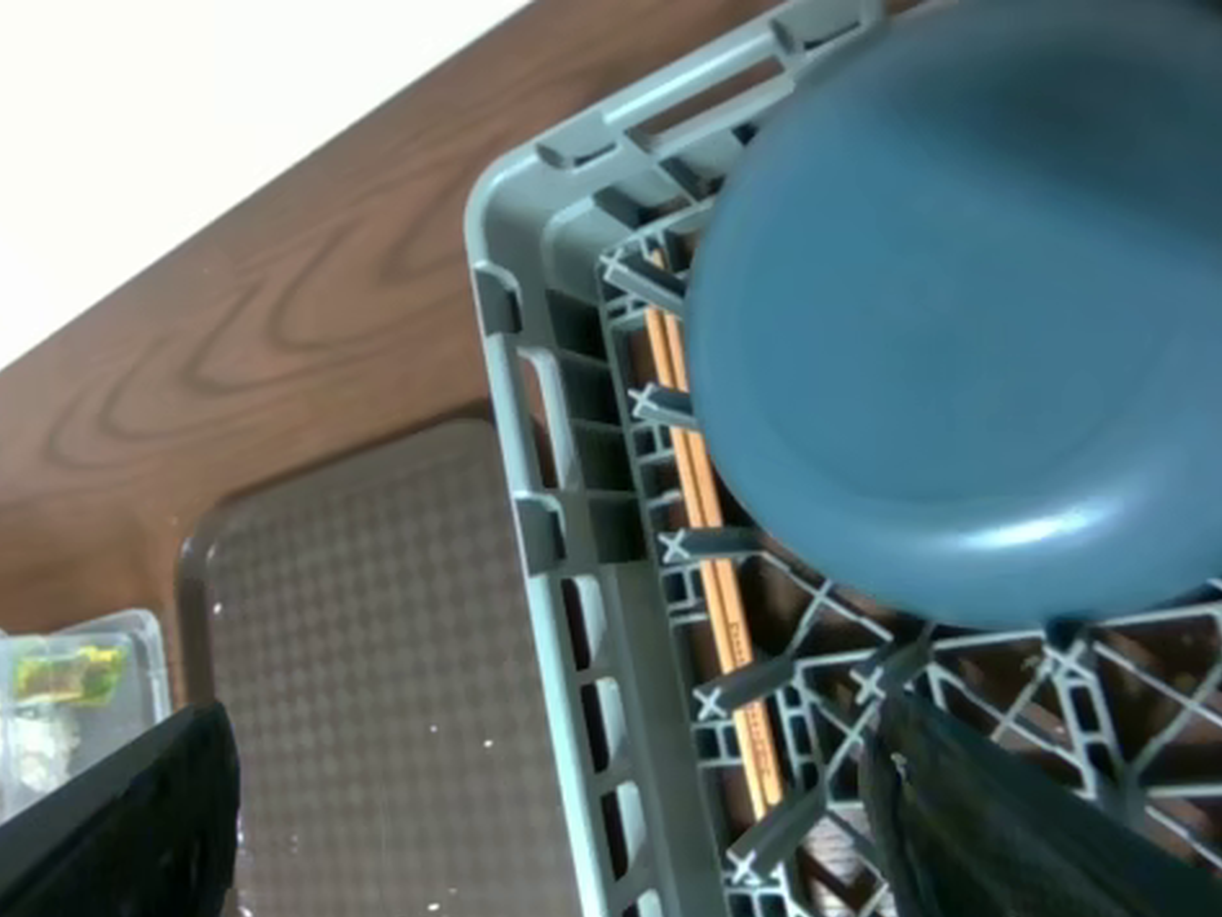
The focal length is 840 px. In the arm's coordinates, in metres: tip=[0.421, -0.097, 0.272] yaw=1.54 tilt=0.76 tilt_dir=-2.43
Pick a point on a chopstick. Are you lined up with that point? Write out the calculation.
Chopstick: at (732, 636)
Where the gripper would land if lowered straight down: (921, 616)
Error right in the image ≈ -0.073 m
Error up in the image ≈ -0.011 m
Image right, in the arm's axes = (cos(yaw), sin(yaw)) = (cos(1.54), sin(1.54)) = (0.031, 1.000)
Image up, in the arm's axes = (-sin(yaw), cos(yaw)) = (-1.000, 0.031)
Move = error right × image right + error up × image up = -0.073 × (0.031, 1.000) + (-0.011) × (-1.000, 0.031) = (0.009, -0.073) m
Target = tip + move = (0.421, -0.097) + (0.009, -0.073) = (0.430, -0.170) m
Distance to move = √(0.009² + (-0.073)²) = 0.074 m
Lined up (within 0.02 m)? 0.074 ≥ 0.02, so no
